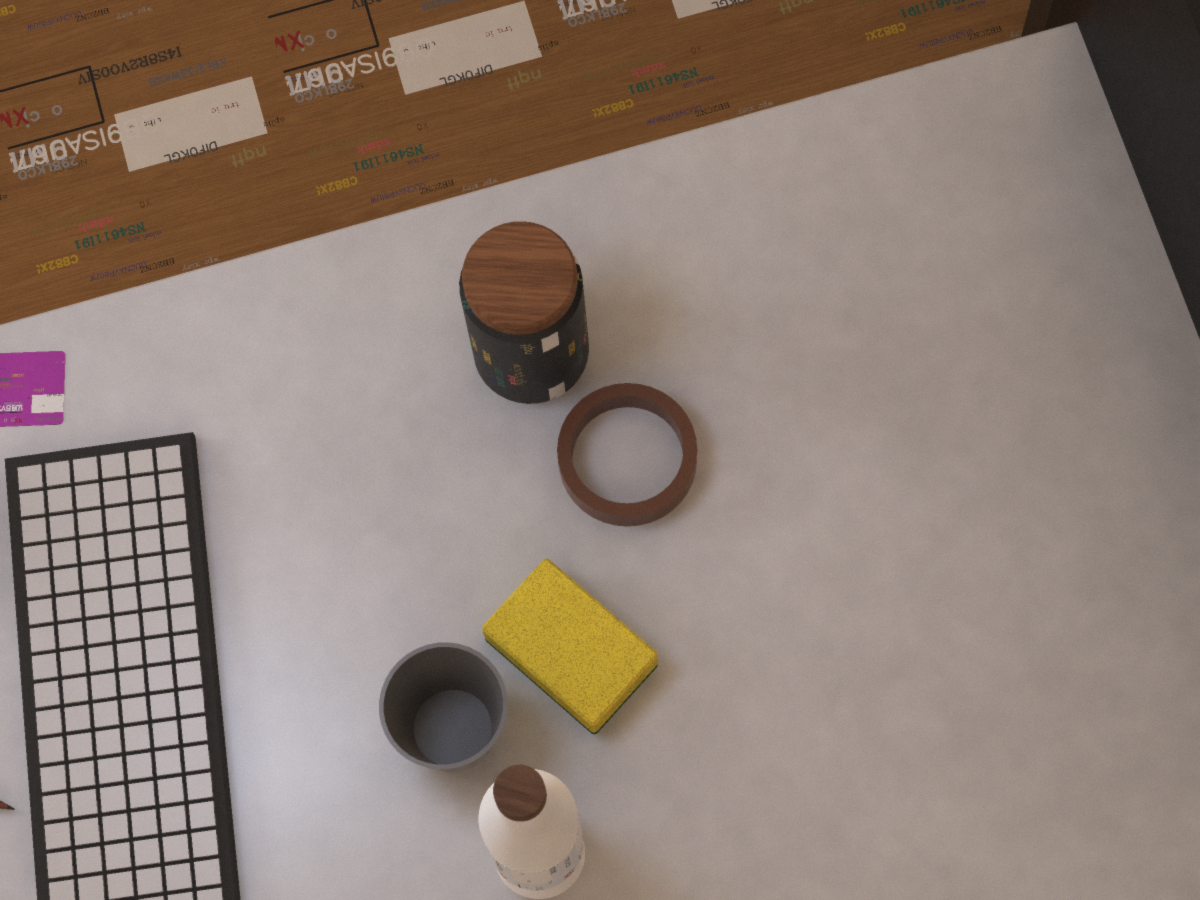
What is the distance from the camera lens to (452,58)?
2900mm

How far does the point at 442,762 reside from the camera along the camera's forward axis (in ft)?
5.690

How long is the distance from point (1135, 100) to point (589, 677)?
545 millimetres

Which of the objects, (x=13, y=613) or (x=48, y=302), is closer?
(x=13, y=613)

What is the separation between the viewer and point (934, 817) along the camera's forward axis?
67.65 inches

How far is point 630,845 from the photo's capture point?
1.718m

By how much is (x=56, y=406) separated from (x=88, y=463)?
57 mm

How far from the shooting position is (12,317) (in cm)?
282.3

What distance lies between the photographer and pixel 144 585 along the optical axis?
176.3cm

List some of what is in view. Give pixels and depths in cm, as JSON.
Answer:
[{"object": "bottle", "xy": [532, 832], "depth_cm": 154.5}, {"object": "sponge", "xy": [570, 646], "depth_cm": 172.6}]

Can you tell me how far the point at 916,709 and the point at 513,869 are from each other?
310 mm

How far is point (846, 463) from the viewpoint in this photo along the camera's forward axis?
1793 millimetres

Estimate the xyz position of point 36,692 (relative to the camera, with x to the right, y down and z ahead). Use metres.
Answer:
(-0.374, 0.161, 1.743)

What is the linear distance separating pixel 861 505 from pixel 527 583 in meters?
0.235

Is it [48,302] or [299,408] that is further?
[48,302]

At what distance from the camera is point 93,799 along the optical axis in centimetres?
172.0

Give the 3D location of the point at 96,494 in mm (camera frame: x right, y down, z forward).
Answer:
(-342, 30, 1783)
